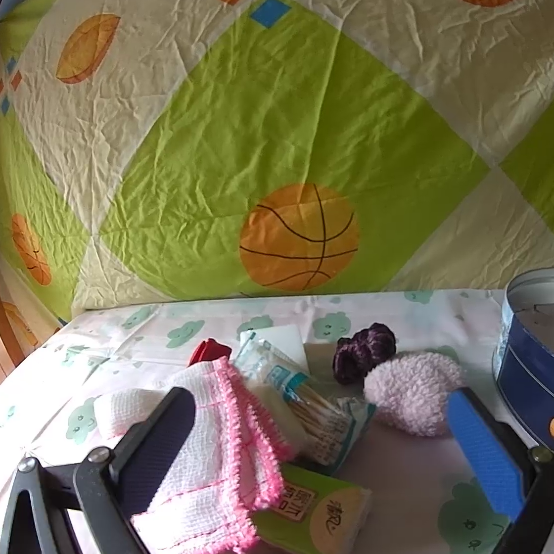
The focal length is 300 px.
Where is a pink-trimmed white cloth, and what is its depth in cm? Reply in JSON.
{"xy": [214, 465], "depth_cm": 11.2}
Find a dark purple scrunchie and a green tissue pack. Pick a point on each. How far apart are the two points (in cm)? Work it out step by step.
Dark purple scrunchie: pixel (364, 348), depth ≈ 23.2 cm
Green tissue pack: pixel (319, 515), depth ≈ 12.4 cm
Offset across the image ≈ 7.8 cm
Depth offset = 23.2 − 12.4 = 10.8 cm
Straight-line distance = √(offset across the image² + depth offset²) = √(7.8² + 10.8²) = 13.3 cm
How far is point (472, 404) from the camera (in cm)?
9.3
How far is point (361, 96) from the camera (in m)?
0.27
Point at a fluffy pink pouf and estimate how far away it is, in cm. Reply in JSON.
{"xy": [412, 393], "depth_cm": 19.5}
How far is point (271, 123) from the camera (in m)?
0.29
